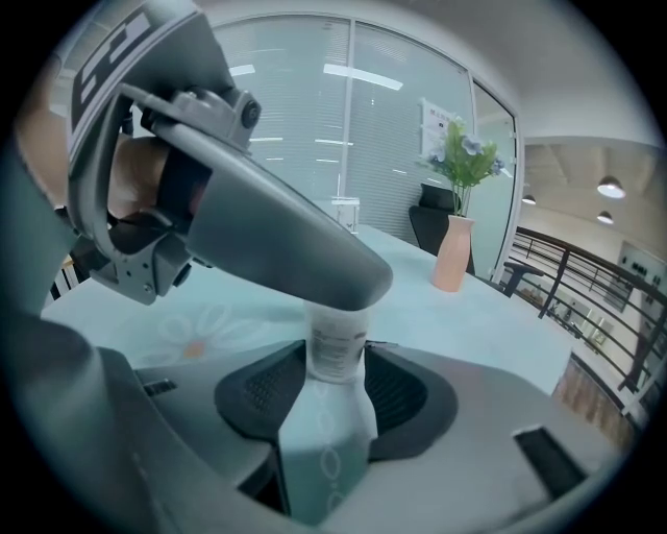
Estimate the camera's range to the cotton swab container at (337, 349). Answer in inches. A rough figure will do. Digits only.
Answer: 3
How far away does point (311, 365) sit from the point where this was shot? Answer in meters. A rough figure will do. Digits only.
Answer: 0.11
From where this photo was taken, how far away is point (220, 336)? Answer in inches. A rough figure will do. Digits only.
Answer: 5
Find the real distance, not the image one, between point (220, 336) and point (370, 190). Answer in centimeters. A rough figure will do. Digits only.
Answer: 101
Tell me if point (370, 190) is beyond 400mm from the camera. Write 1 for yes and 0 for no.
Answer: 1
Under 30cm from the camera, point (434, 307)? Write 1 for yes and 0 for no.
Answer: 1
